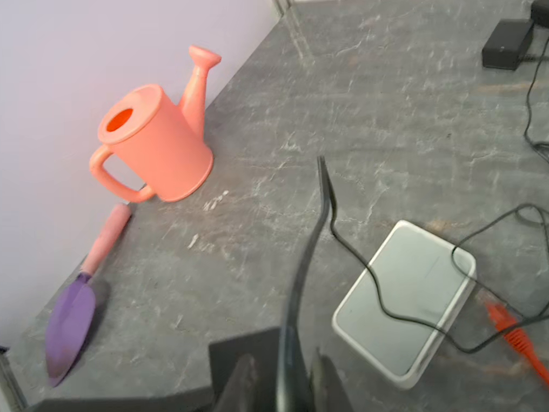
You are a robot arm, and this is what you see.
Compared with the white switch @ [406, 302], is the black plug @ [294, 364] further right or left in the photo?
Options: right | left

left

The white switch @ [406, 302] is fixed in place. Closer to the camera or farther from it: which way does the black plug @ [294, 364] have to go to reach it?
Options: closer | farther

farther

